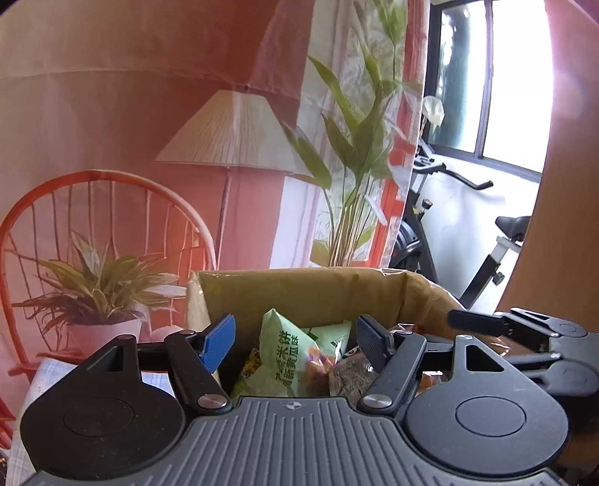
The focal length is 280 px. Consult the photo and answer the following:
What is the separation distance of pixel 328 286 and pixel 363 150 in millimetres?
352

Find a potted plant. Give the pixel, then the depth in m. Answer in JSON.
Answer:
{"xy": [100, 295], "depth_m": 0.361}

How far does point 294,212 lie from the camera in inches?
20.51

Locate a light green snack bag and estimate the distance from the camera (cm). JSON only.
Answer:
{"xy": [284, 354], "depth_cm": 23.9}

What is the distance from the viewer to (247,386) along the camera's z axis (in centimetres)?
25.7

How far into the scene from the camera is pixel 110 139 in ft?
0.96

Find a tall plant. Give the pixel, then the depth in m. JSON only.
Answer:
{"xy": [356, 149], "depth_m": 0.540}

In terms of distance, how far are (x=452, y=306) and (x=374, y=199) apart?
1.253 ft

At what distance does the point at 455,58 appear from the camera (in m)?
1.37

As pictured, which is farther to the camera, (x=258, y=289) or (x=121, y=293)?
(x=121, y=293)

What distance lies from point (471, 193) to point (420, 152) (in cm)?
34.9

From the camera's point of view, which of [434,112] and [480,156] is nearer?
[480,156]

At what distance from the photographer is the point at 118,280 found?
0.37 meters

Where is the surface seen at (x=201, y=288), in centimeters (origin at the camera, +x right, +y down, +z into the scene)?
(-9.7, 3.8, 27.2)

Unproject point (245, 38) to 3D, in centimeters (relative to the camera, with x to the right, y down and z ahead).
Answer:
(-7.8, -32.9, 33.0)

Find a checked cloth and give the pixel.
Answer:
[37, 381]

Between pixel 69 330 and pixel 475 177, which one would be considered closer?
pixel 69 330

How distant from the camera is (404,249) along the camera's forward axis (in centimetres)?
133.3

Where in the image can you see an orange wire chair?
(93, 209)

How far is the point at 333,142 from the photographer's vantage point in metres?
0.51

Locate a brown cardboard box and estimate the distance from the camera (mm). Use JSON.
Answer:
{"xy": [307, 295], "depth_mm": 329}

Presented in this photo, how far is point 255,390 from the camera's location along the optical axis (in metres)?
0.25

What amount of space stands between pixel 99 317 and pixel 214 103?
38.9 cm
